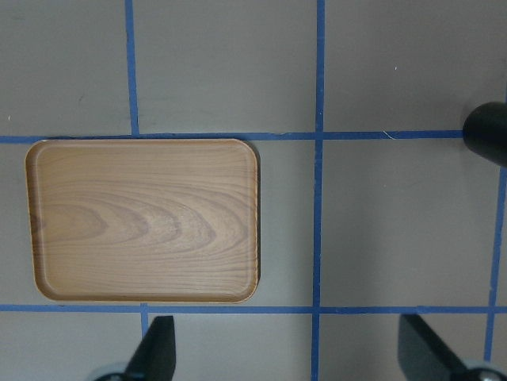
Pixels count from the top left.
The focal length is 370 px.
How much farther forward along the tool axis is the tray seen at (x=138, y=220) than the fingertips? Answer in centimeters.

34.2 cm

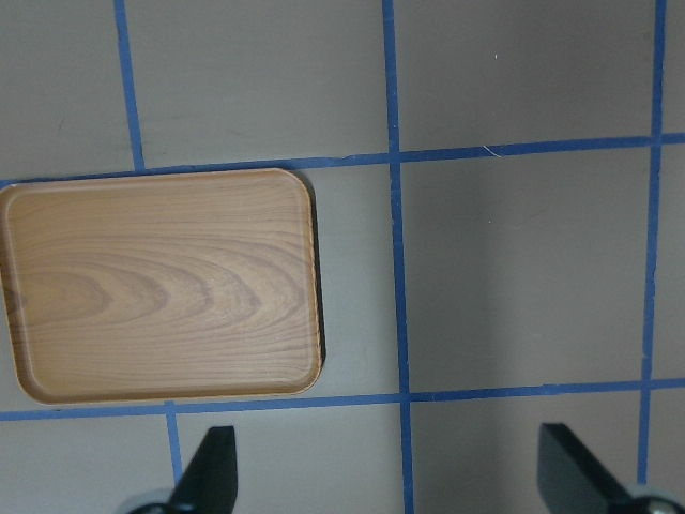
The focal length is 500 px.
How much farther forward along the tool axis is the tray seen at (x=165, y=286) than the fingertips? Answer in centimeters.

33.2 cm

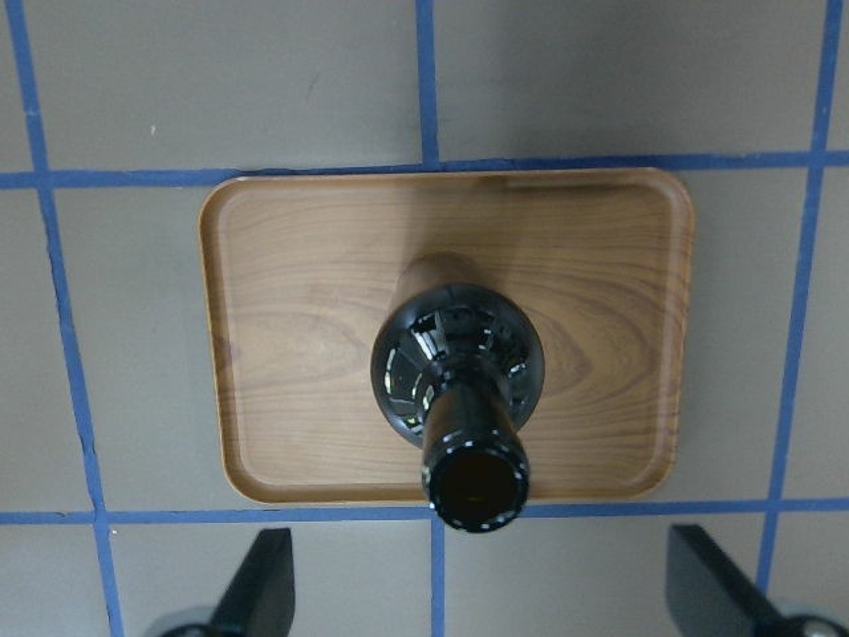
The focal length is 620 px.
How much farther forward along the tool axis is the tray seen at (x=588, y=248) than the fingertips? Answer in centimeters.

27.0 cm

